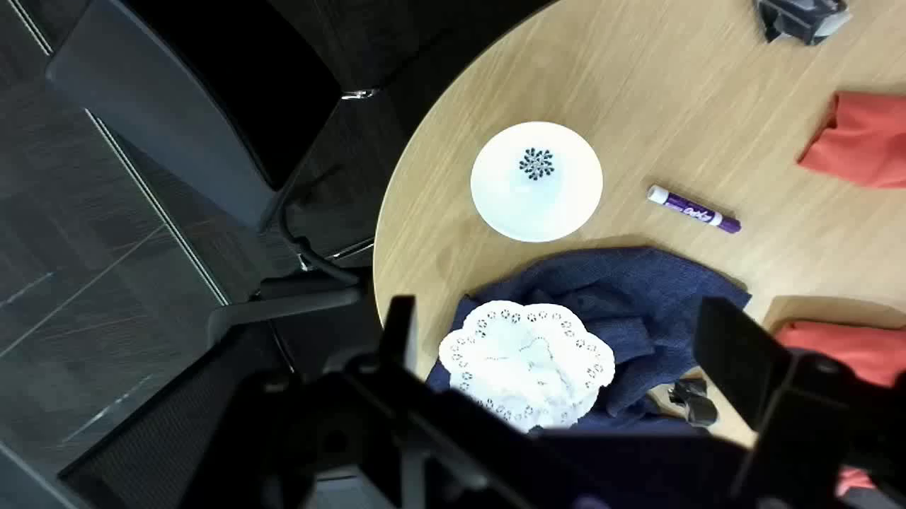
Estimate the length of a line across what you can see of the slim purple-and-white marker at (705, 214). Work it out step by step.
Real span ≈ 12.4 cm
Edges: (647, 190), (741, 229)
Span in pixels = √((741 - 647)² + (229 - 190)²) = 102 px
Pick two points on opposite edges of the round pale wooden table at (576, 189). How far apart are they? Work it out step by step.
Real span ≈ 56.2 cm
Edges: (387, 189), (863, 189)
Span in pixels = 863 - 387 = 476 px
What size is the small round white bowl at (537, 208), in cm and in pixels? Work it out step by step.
Real span ≈ 14.6 cm
Edges: (470, 182), (602, 182)
Span in pixels = 602 - 470 = 132 px
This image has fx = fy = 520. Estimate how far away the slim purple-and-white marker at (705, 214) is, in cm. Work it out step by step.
Distance from the camera = focal length × real span / span in pixels = 520 × 12.4 / 102 = 63.2 cm
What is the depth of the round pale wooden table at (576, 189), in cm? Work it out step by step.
Distance from the camera = focal length × real span / span in pixels = 520 × 56.2 / 476 = 61.4 cm
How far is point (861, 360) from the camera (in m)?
0.67
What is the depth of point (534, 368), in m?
0.69
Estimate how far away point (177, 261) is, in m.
1.79
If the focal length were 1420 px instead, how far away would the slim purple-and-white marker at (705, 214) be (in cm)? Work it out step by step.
Distance from the camera = focal length × real span / span in pixels = 1420 × 12.4 / 102 = 172.6 cm
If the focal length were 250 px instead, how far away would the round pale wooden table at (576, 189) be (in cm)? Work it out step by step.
Distance from the camera = focal length × real span / span in pixels = 250 × 56.2 / 476 = 29.5 cm
